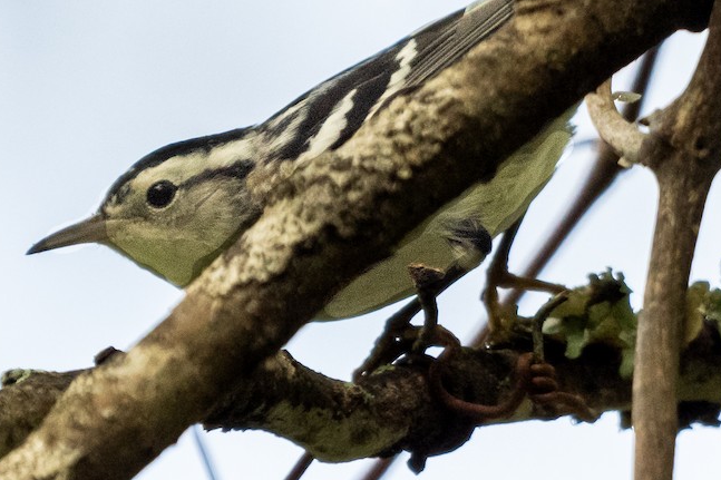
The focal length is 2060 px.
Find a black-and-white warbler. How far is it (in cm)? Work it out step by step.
Pixel: (317, 121)
Endpoints: (31, 250), (565, 117)
Size in the image = sqrt((565 - 31)^2 + (250 - 117)^2) = 550 px
Actual size ≈ 10.0 cm
Distance from the camera = focal length * actual size / size in the image = 2060 * 10.0 / 550 = 37.5 cm
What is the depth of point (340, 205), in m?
0.22
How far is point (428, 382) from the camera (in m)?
0.27
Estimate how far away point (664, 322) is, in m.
0.22
